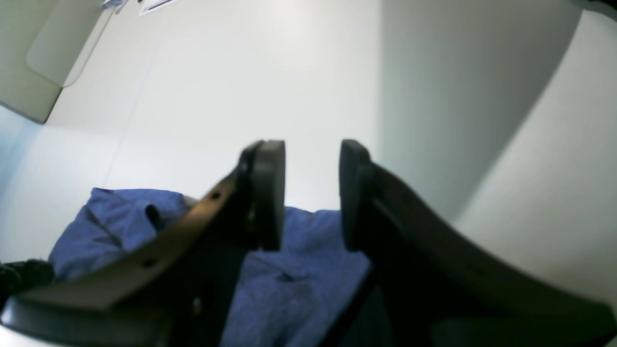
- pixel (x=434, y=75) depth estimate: 10.5 inches
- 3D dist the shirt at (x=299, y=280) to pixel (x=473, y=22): 12.0 inches
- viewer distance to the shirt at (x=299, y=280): 8.5 inches
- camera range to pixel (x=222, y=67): 15.7 inches
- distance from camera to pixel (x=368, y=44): 12.2 inches
